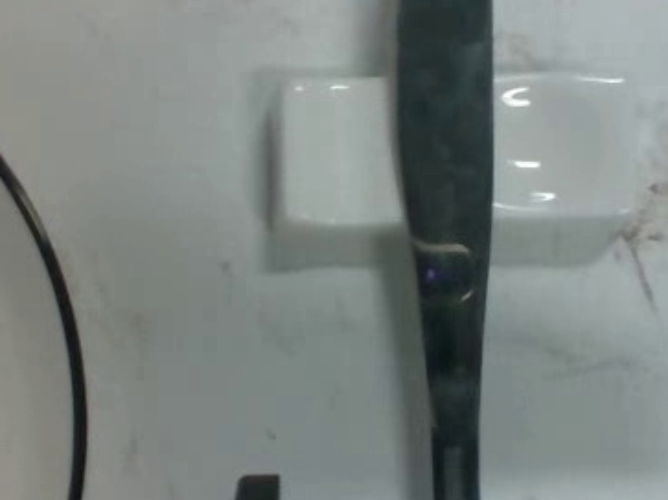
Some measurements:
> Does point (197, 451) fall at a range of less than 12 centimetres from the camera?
No
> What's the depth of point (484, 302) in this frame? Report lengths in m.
About 0.222 metres.
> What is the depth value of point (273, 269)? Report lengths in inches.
Approximately 9.0 inches.
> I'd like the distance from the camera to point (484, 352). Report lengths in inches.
Its depth is about 9.0 inches.
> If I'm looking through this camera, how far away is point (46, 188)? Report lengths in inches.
Approximately 9.0 inches.
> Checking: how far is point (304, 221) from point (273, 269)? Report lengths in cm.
roughly 1.8 centimetres
